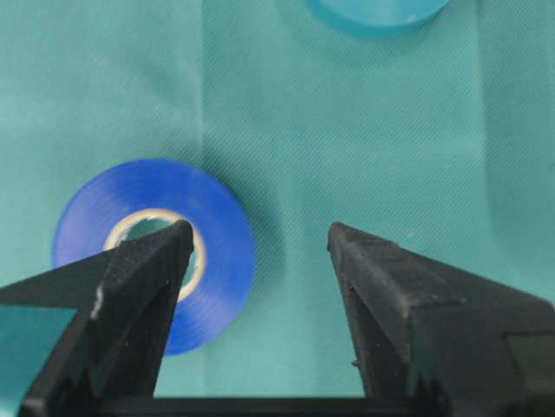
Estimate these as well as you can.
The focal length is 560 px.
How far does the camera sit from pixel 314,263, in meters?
Maybe 0.232m.
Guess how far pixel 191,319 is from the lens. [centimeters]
That's 21.2cm.
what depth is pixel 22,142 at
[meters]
About 0.224m.
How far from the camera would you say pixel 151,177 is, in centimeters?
It's 21.0cm away.
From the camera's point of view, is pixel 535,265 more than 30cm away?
no
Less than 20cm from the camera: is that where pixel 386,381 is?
yes
